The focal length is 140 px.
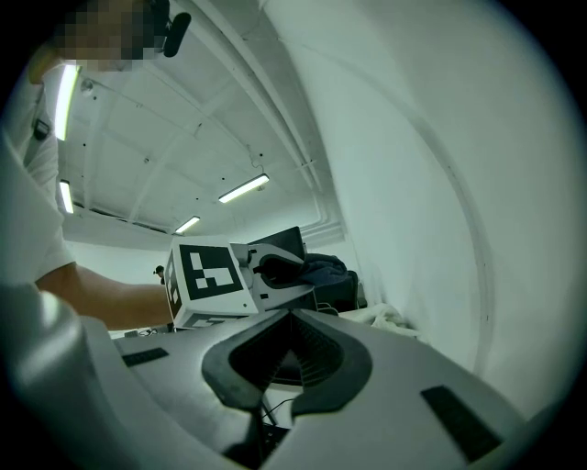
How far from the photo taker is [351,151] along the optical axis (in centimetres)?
64.4

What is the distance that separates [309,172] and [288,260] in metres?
2.835

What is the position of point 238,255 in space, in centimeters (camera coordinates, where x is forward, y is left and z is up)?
(15.5, 6.4, -1.8)

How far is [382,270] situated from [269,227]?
10.939 ft

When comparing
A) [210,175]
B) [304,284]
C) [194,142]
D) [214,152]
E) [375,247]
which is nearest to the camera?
[304,284]

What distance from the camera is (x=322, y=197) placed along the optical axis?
3.247m

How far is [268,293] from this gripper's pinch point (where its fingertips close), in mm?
73

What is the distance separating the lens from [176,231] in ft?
11.115

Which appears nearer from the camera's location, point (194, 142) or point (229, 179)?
point (194, 142)

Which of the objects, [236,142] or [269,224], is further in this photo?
[269,224]

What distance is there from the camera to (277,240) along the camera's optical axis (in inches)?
12.49

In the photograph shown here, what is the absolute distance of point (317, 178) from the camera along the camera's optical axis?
8.956 ft

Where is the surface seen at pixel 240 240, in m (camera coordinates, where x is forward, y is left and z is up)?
(4.124, 1.615, 0.007)

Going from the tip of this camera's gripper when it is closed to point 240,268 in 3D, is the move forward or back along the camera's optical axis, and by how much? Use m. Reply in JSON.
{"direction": "forward", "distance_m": 0.054}

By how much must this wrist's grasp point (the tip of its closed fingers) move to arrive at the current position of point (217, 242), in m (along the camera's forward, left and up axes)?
(0.027, 0.071, 0.050)

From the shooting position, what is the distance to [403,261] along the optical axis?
0.402m

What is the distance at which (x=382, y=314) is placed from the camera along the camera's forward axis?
1.234 ft

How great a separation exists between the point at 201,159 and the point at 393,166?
307.9 centimetres

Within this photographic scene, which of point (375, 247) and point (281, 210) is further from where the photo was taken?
point (281, 210)

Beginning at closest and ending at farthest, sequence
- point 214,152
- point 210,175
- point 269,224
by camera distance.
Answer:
point 214,152 < point 210,175 < point 269,224

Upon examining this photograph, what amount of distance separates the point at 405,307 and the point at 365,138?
2.133 ft

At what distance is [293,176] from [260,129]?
1422mm

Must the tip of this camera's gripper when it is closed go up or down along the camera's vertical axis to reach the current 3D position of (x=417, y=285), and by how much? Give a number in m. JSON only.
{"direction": "down", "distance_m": 0.078}

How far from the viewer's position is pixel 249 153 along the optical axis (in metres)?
2.372

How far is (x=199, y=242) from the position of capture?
11.7 centimetres

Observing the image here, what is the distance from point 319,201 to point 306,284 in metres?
3.101

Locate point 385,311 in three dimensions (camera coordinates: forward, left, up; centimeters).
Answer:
(38.6, -31.3, -24.1)
